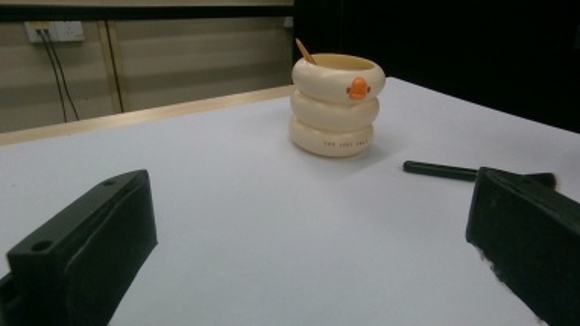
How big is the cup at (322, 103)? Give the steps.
Physical size ~ 9.7 cm
Edges: (290, 100), (378, 109)
Apparent size = sqrt((378 - 290)**2 + (109 - 100)**2) = 88 px
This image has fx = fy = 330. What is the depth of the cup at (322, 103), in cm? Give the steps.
Distance from the camera = focal length * physical size / apparent size = 330 * 9.7 / 88 = 36.4 cm
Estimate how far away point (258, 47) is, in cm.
179.4
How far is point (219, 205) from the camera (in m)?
0.290
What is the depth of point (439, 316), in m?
0.206
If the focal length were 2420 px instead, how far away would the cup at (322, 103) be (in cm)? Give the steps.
Distance from the camera = focal length * physical size / apparent size = 2420 * 9.7 / 88 = 266.8 cm
